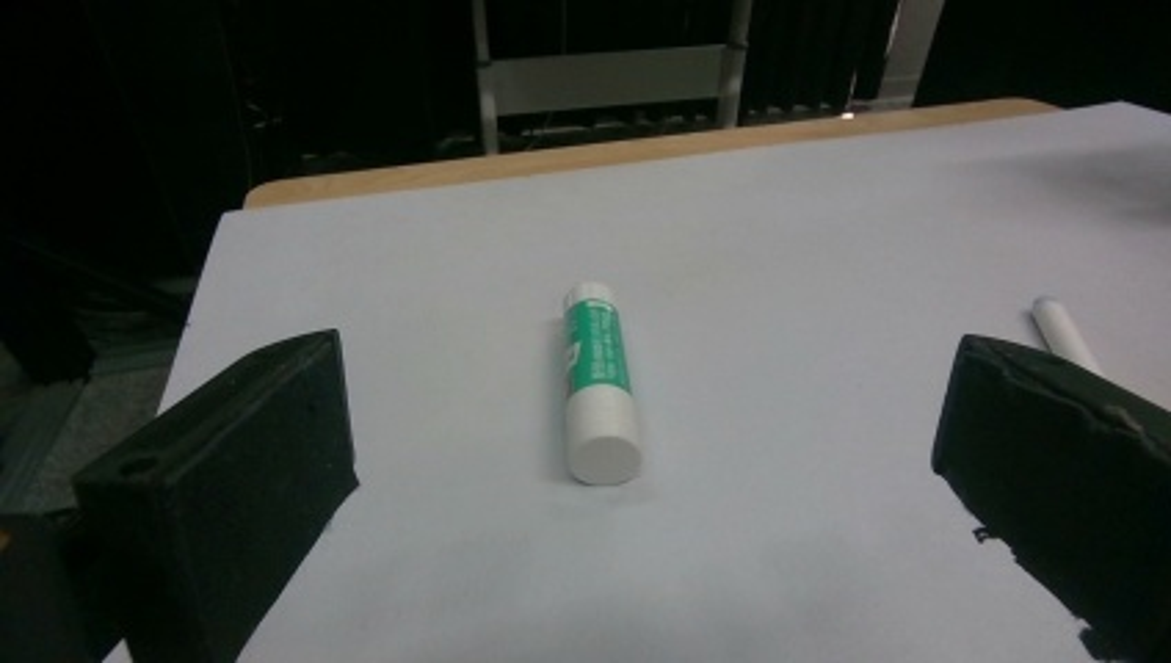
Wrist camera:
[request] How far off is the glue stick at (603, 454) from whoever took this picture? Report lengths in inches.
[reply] 8.1 in.
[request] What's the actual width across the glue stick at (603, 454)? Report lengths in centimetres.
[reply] Looks like 2.3 cm.
